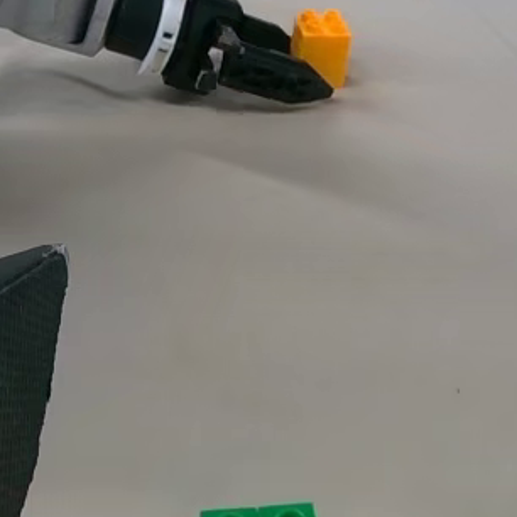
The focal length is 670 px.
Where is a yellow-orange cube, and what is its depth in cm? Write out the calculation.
Position in the image: (320, 36)
Opposite edges: (291, 43), (348, 50)
Apparent size = sqrt((348 - 291)^2 + (50 - 43)^2) = 57 px
Actual size: about 3.6 cm
Distance = focal length * actual size / apparent size = 670 * 3.6 / 57 = 42.3 cm
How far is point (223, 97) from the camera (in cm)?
42.2
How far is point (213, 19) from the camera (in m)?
0.381
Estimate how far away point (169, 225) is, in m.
0.324
